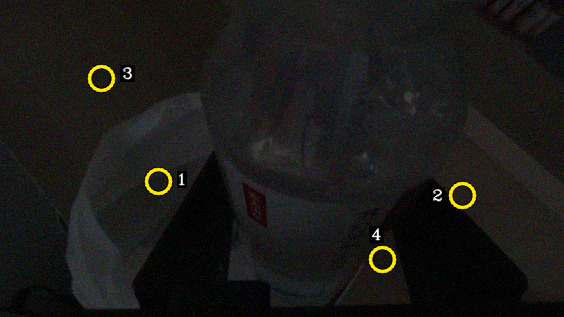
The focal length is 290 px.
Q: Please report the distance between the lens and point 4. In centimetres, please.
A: 46.6
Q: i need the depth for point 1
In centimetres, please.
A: 39.6
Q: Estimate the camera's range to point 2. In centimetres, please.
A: 45.8
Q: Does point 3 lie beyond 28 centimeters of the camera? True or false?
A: True.
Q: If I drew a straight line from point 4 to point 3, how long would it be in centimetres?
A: 53.9
